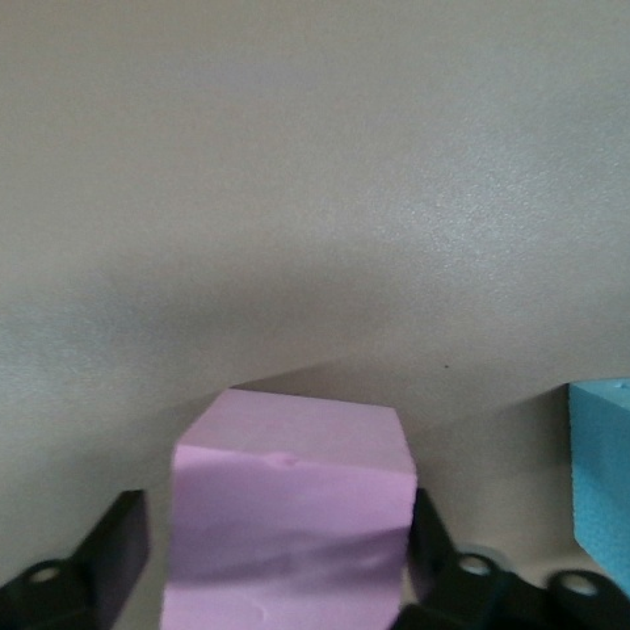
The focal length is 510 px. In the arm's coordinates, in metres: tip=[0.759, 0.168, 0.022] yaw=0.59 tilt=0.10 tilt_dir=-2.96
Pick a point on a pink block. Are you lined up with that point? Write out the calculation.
Pink block: pixel (293, 498)
Going straight down, the gripper lands at: (275, 501)
Error right in the picture ≈ 0.010 m
Error up in the picture ≈ 0.017 m
Picture right, in the arm's axes = (cos(yaw), sin(yaw)) = (cos(0.59), sin(0.59)) = (0.831, 0.556)
Picture up, in the arm's axes = (-sin(yaw), cos(yaw)) = (-0.556, 0.831)
Move = error right × picture right + error up × picture up = 0.010 × (0.831, 0.556) + 0.017 × (-0.556, 0.831) = (-0.001, 0.020) m
Goal = tip + move = (0.759, 0.168) + (-0.001, 0.020) = (0.758, 0.188) m
Distance to move = √((-0.001)² + 0.020²) = 0.02002 m
Lined up (within 0.02 m)? 0.02002 ≥ 0.02, so no
